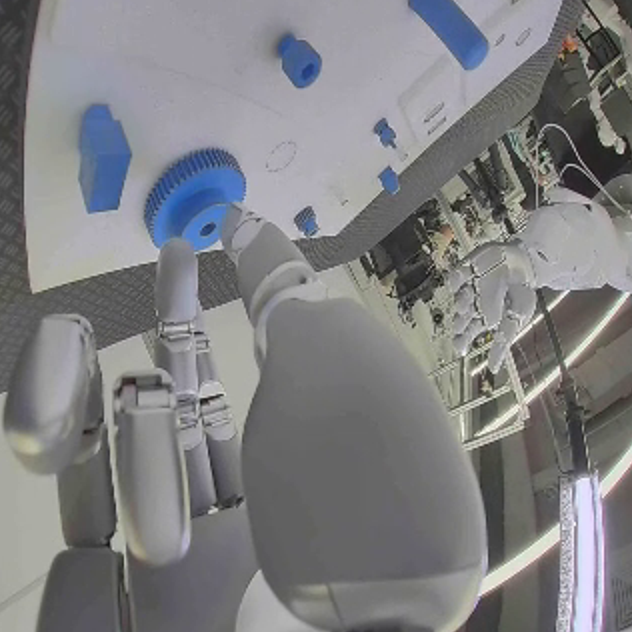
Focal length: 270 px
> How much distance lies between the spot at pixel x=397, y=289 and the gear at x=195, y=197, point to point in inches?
about 83.0in
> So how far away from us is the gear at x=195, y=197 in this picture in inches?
about 4.8in
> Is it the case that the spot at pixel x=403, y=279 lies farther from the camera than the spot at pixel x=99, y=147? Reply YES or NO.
YES
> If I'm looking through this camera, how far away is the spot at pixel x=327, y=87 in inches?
about 5.4in
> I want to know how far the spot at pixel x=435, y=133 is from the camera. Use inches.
about 11.5in
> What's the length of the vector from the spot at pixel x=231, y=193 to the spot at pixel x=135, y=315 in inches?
about 5.8in
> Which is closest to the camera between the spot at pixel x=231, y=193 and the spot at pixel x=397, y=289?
the spot at pixel x=231, y=193
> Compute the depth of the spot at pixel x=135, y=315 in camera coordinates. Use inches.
about 8.3in
